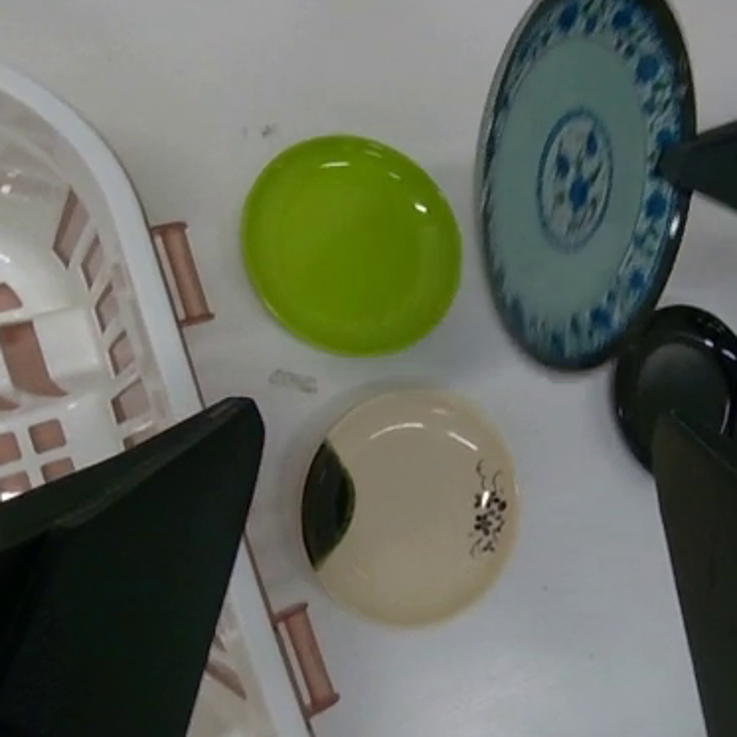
How far should I advance the hand so its fingertips are level with the dish rack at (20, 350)? around 0.152 m
Align with the blue-grey patterned plate at (583, 218): left or right? right
Robot, how far forward along the gripper's axis is the lime green plate at (350, 232) from your fingertips? around 0.302 m
Tell me the distance from the viewpoint to the blue-grey patterned plate at (583, 218). around 0.306 m
Check whether the lime green plate at (350, 232) lies right of the TCP. Answer yes or no. no
